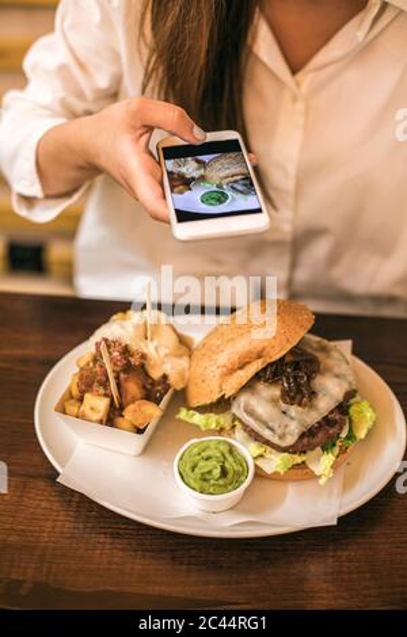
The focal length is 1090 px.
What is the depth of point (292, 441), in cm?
79.8
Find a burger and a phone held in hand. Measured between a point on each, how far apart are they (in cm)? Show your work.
Burger: pixel (278, 393), depth ~ 81.7 cm
Phone held in hand: pixel (210, 187), depth ~ 77.4 cm
Offset across the image ~ 15.7 cm
Depth offset = 81.7 - 77.4 = 4.3 cm
Distance = sqrt(offset across the image**2 + depth offset**2) = sqrt(15.7**2 + 4.3**2) = 16.3 cm
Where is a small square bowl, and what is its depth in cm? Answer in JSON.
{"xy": [110, 433], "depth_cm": 80.1}
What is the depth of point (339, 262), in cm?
100.6
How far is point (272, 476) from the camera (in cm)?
79.8
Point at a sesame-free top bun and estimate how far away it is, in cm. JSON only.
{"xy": [243, 350], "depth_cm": 81.0}
